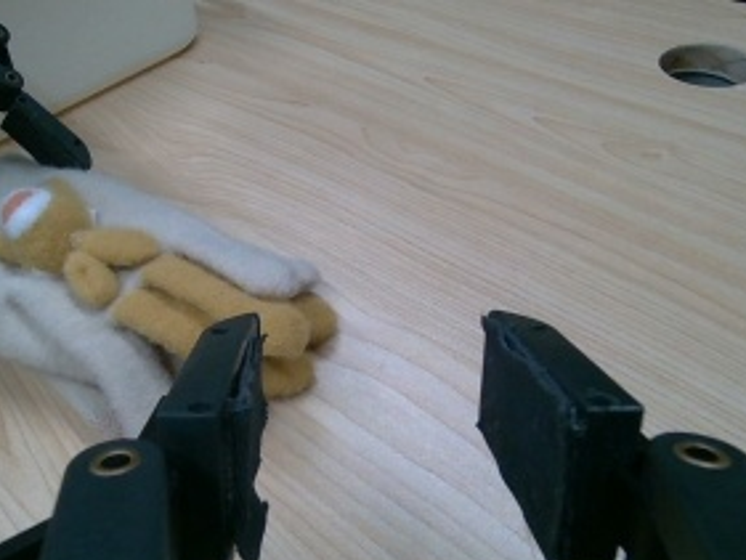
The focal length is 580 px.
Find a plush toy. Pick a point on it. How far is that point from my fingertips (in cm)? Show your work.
Where the fingertips would meet: pixel (371, 351), depth ≈ 11.2 cm
Plush toy: pixel (110, 274), depth ≈ 21.1 cm
Ahead = object depth - fingertip depth = 21.1 - 11.2 = 9.9 cm
Right of the fingertips ≈ -8.8 cm
Down from the fingertips ≈ -2.2 cm
Total distance = sqrt(ahead^2 + right^2 + down^2) = sqrt(9.9^2 + (-8.8)^2 + (-2.2)^2) = 13.4 cm
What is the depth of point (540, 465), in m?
0.081
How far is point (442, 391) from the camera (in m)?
0.209
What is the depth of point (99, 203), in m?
0.237
